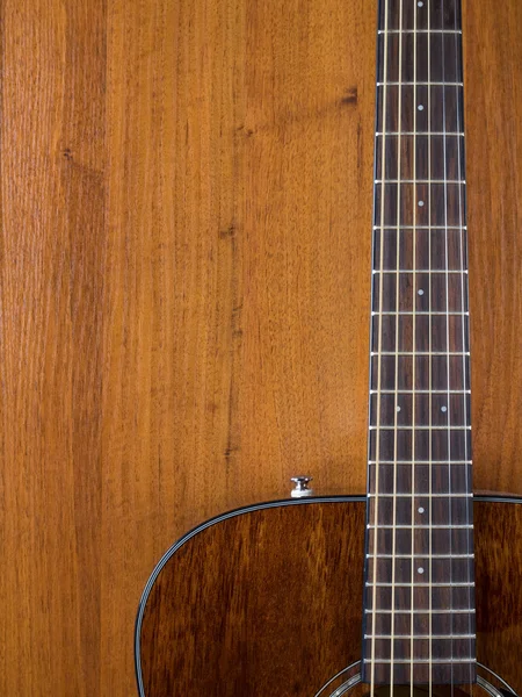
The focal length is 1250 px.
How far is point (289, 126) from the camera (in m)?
0.769
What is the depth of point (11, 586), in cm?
76.5
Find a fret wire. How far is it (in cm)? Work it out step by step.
Position in the image: (423, 611)
Opposite edges: (364, 611), (475, 611)
Apparent span = 475 - 364 = 111 px
Physical span ~ 5.7 cm
Depth = focal length * physical span / apparent span = 1250 * 5.7 / 111 = 64.2 cm
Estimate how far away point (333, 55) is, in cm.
77.1
